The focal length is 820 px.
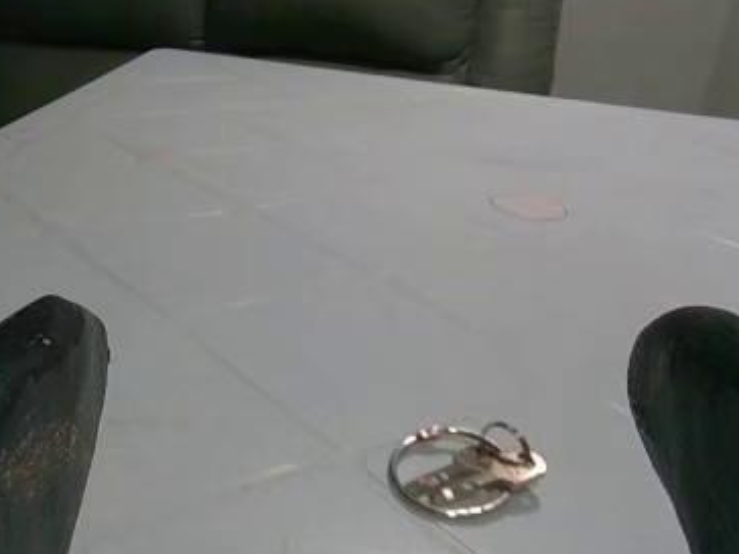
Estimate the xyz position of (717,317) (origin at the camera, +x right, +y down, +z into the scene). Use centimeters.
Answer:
(3.9, 0.5, 9.6)

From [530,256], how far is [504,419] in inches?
6.72

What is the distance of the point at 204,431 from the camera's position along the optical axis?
0.276m

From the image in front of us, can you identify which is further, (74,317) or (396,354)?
(396,354)

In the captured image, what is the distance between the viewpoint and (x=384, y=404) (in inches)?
11.98

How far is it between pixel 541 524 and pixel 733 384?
0.182m

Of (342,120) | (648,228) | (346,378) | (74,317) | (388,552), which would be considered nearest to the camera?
(74,317)

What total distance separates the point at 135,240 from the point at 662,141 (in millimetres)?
567

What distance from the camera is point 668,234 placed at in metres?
0.516

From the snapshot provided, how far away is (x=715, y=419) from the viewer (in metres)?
0.087

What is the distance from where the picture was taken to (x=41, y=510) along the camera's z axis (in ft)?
0.250

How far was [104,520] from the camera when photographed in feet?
0.761

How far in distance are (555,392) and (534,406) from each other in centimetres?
1.6

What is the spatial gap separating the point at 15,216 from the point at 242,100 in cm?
37.5

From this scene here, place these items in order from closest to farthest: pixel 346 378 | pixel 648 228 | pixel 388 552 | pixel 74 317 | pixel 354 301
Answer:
pixel 74 317
pixel 388 552
pixel 346 378
pixel 354 301
pixel 648 228

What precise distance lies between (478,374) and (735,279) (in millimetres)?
205

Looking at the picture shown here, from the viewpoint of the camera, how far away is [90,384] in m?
0.093

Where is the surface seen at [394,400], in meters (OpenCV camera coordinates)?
(0.009, 0.046, 0.307)

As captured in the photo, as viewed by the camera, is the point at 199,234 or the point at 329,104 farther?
the point at 329,104

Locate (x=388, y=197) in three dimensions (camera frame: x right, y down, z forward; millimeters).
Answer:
(11, -49, 521)

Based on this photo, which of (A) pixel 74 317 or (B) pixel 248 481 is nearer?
(A) pixel 74 317

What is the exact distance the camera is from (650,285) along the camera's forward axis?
0.440 metres

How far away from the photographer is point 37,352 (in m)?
0.078
